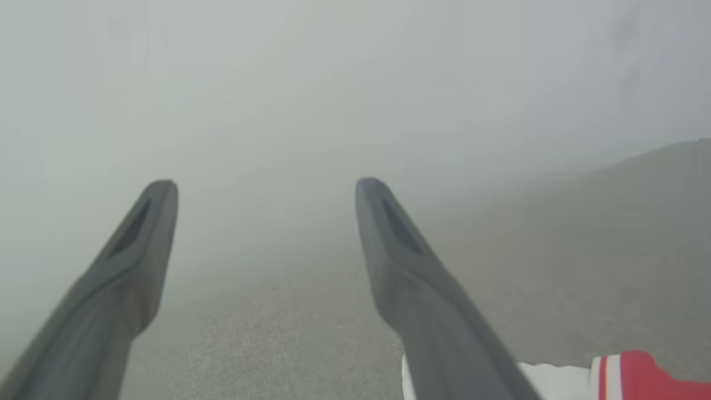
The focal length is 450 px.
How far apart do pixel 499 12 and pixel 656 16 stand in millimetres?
301

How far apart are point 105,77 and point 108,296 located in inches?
18.96

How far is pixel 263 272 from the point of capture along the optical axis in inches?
25.39

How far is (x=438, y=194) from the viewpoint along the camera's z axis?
2.355 feet

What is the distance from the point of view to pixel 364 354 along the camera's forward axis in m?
0.35

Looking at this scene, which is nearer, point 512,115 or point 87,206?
point 87,206

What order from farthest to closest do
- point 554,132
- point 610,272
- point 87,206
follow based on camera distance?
1. point 554,132
2. point 87,206
3. point 610,272

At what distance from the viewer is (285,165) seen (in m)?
0.59

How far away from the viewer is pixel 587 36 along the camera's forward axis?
711mm

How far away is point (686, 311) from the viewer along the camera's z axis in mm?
371

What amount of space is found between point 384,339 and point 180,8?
0.40m

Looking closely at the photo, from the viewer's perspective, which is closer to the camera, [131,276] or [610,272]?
[131,276]

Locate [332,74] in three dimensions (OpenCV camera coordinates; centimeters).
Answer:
(-3.0, -16.1, 56.9)

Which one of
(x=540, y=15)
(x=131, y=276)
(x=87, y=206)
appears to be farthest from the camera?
(x=540, y=15)

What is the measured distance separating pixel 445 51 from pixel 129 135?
0.42 metres

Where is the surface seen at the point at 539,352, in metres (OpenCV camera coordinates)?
(0.125, 0.105, 0.344)

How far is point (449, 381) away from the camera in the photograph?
6.7cm

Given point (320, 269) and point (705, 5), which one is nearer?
point (320, 269)

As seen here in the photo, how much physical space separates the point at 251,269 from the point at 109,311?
0.58 m

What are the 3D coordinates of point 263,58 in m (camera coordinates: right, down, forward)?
(-0.111, -0.171, 0.524)

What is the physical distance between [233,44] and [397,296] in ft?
1.61

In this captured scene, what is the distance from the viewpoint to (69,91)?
0.45 meters

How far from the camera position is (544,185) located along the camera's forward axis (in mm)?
799
